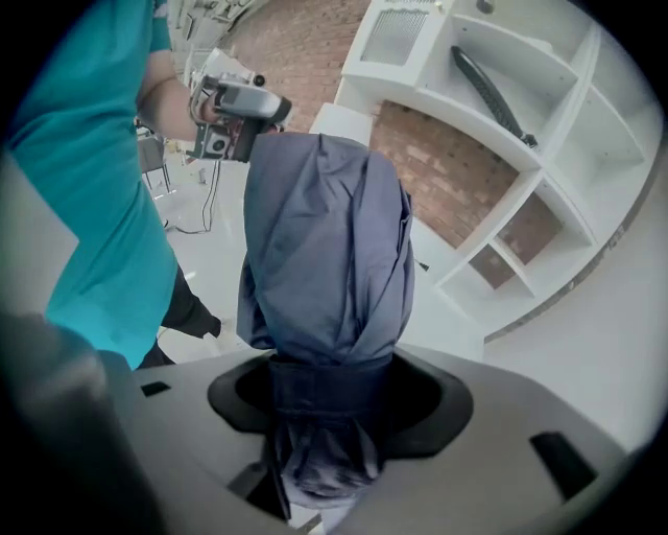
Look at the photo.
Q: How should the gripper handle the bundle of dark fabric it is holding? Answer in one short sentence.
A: Grip it firmly around the middle and keep loose folds from snagging.
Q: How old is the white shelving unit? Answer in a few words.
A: Can't tell from the photo.
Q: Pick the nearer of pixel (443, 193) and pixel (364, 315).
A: The closer one is pixel (364, 315).
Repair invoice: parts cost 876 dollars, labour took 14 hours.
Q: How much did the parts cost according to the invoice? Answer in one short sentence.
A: The parts cost 876 dollars.
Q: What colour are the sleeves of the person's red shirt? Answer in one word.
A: Turquoise
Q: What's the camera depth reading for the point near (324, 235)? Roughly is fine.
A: 8 centimetres.
